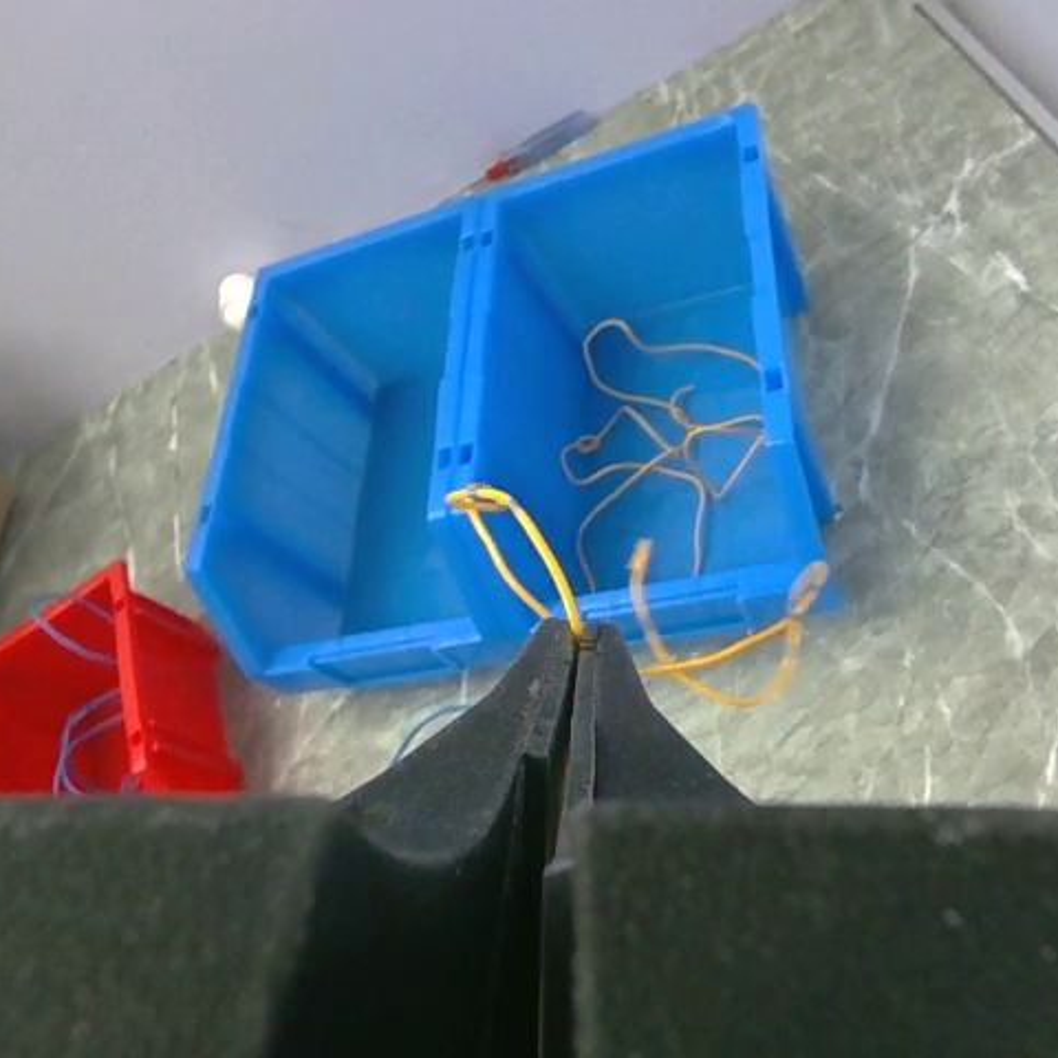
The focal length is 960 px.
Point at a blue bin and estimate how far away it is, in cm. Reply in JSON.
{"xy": [640, 241], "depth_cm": 52.7}
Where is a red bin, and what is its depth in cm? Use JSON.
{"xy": [62, 651], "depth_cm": 56.8}
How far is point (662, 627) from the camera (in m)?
0.438
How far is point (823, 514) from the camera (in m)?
0.462
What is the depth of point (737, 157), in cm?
48.0
